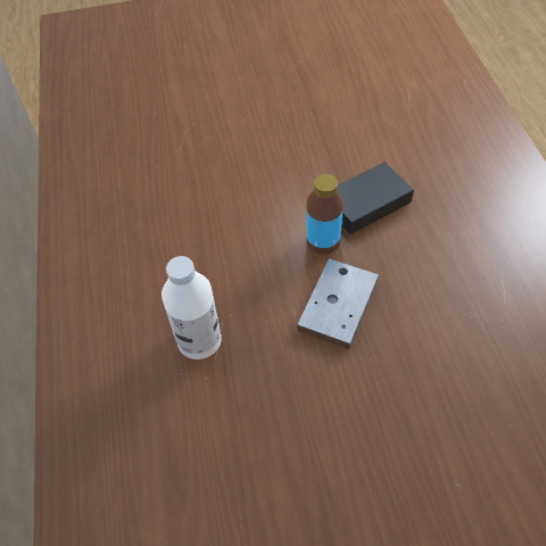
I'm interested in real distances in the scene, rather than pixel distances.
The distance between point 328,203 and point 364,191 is 124 mm.
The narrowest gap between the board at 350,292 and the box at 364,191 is 62 mm.
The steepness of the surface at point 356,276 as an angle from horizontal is 0 degrees.
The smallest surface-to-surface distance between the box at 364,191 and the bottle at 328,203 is 14 mm.
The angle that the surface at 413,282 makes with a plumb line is 90 degrees.
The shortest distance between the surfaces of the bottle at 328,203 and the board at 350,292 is 19 mm.
